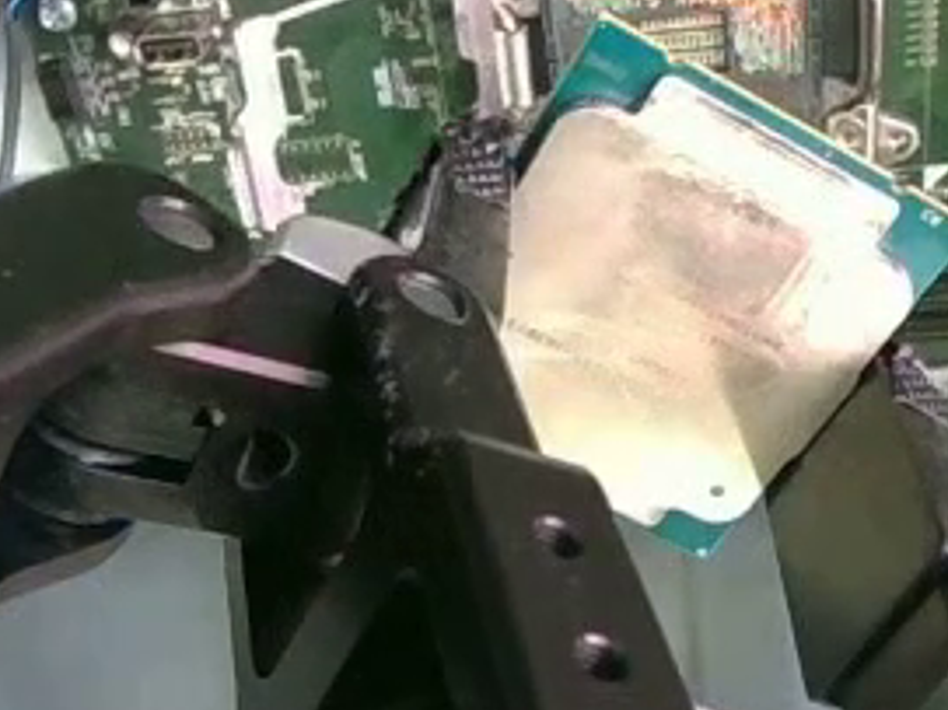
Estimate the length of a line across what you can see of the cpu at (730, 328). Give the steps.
Physical size: about 4.2 cm
Edges: (513, 201), (848, 397)
Apparent size = sqrt((848 - 513)^2 + (397 - 201)^2) = 388 px
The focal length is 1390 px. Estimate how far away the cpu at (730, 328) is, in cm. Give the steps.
Distance = focal length * physical size / apparent size = 1390 * 4.2 / 388 = 15.0 cm
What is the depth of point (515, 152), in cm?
14.3
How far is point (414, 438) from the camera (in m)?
0.09
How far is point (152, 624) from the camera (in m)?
0.31
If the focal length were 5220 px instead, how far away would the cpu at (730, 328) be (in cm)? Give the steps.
Distance = focal length * physical size / apparent size = 5220 * 4.2 / 388 = 56.5 cm
